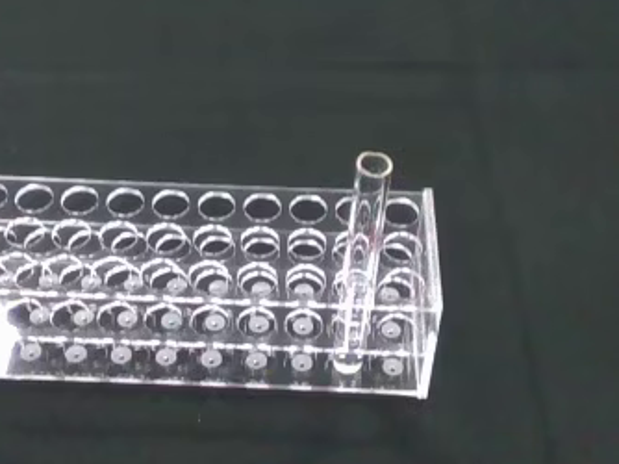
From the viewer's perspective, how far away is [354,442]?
0.57 meters

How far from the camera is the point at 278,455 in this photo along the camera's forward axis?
1.851 feet

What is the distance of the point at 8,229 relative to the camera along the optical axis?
0.60 m

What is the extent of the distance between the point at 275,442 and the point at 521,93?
1.054 feet

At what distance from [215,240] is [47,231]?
0.09 m

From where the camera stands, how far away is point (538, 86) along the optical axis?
773 millimetres

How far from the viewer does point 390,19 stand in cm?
82.1

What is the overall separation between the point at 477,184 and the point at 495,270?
0.07 m

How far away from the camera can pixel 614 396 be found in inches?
23.54

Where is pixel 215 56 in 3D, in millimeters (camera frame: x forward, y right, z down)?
(783, -65, -123)

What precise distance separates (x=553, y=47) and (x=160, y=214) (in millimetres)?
352

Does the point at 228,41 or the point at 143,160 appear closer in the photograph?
the point at 143,160

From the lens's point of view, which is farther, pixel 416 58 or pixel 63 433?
pixel 416 58

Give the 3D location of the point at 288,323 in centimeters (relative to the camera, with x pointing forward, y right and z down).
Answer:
(57.6, -1.1, 4.6)

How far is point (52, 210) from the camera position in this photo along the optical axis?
1.976 ft

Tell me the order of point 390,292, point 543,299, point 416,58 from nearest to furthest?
1. point 390,292
2. point 543,299
3. point 416,58

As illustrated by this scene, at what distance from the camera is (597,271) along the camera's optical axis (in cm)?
65.6
